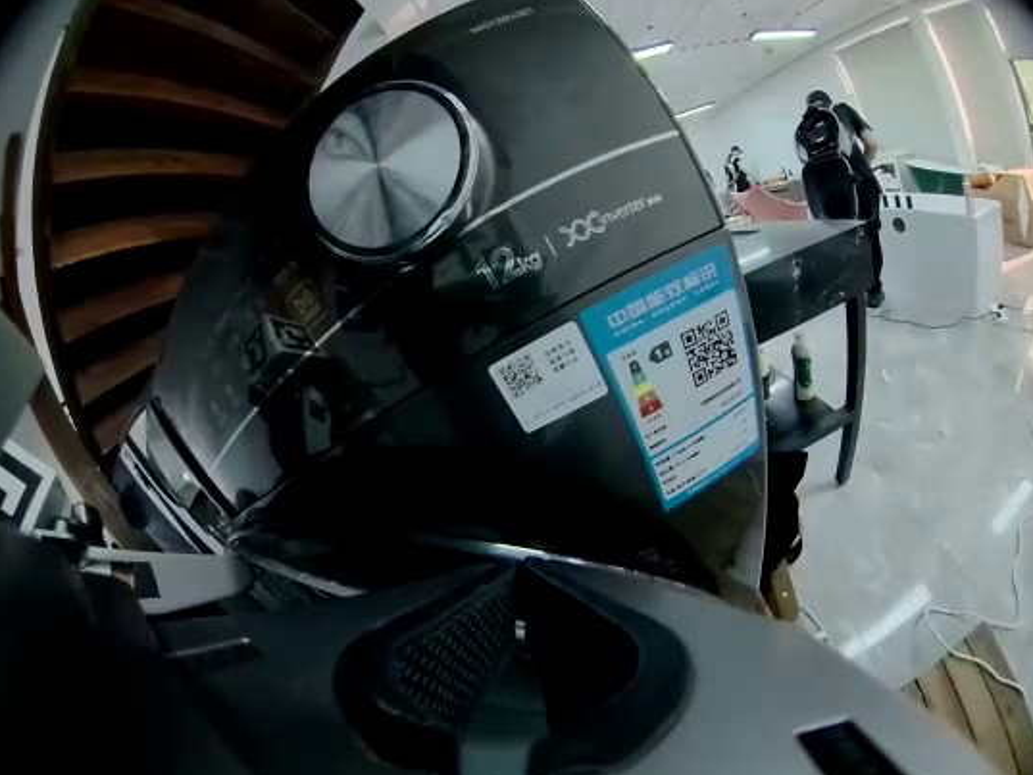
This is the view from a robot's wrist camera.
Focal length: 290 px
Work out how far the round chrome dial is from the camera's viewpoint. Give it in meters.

0.070 meters

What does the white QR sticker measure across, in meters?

0.039 meters

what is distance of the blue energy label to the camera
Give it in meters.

0.116 meters

